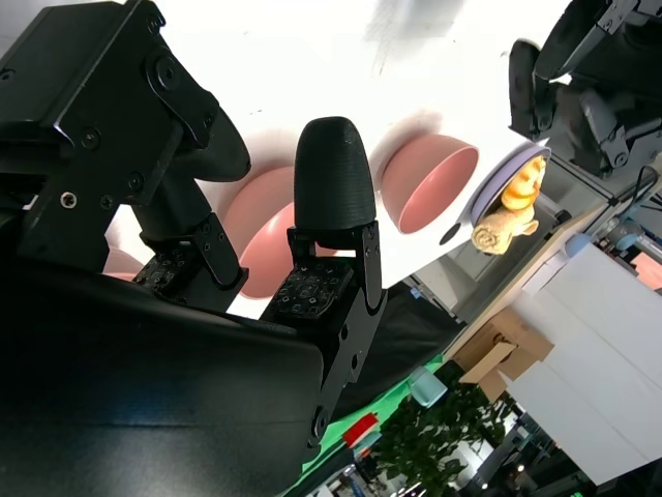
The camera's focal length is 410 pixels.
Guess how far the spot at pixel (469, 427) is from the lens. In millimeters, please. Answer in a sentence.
The distance between the lens and the spot at pixel (469, 427) is 3773 mm.
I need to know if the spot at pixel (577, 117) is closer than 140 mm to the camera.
no
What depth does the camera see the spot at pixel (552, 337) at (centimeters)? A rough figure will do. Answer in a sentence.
Looking through the camera, the spot at pixel (552, 337) is about 228 cm away.
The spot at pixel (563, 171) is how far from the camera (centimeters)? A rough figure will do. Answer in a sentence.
In this image, the depth of the spot at pixel (563, 171) is roughly 227 cm.
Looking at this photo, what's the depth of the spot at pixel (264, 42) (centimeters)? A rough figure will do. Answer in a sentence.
Along the camera's viewing axis, the spot at pixel (264, 42) is 24 cm out.
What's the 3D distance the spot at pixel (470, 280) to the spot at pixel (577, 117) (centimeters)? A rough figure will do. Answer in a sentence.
Taking depth into account, the spot at pixel (470, 280) and the spot at pixel (577, 117) are 211 cm apart.
